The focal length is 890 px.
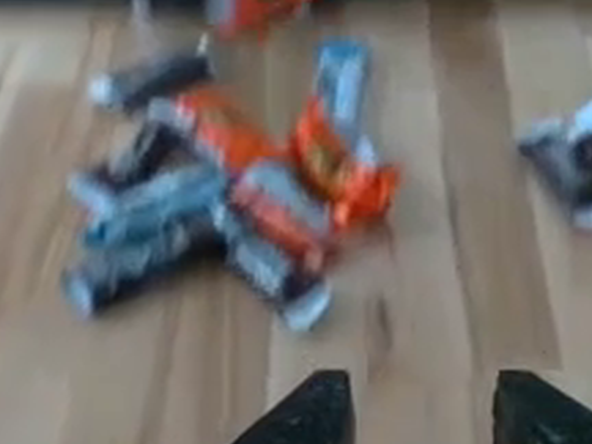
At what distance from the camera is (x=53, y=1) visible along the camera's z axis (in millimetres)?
626

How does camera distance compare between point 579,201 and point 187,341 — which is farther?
point 579,201

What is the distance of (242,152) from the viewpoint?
472 mm

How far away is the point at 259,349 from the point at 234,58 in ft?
0.74

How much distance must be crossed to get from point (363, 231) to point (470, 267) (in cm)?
5.8

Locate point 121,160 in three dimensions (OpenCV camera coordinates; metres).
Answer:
(-0.093, -0.033, 0.488)

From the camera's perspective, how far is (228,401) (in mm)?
392

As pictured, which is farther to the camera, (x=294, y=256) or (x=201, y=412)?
(x=294, y=256)

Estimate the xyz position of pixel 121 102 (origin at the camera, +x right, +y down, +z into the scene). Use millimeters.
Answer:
(-102, -70, 536)

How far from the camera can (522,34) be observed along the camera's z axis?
0.57m

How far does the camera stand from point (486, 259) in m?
0.44

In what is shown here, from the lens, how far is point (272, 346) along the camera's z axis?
0.41 m

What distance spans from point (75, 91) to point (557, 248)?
30.4cm

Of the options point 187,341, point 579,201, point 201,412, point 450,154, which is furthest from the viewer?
point 450,154

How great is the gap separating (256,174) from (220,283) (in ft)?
0.20

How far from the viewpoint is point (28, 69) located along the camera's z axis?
57.5 cm

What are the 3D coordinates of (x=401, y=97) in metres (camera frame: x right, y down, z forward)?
(0.064, -0.074, 0.531)

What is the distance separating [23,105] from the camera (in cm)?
55.0

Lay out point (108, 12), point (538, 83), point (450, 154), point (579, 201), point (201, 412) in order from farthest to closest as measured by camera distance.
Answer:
point (108, 12), point (538, 83), point (450, 154), point (579, 201), point (201, 412)

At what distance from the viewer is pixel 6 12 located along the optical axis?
62.2cm

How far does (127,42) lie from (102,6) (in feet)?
0.17

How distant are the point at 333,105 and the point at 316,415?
433mm

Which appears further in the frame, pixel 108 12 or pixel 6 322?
pixel 108 12
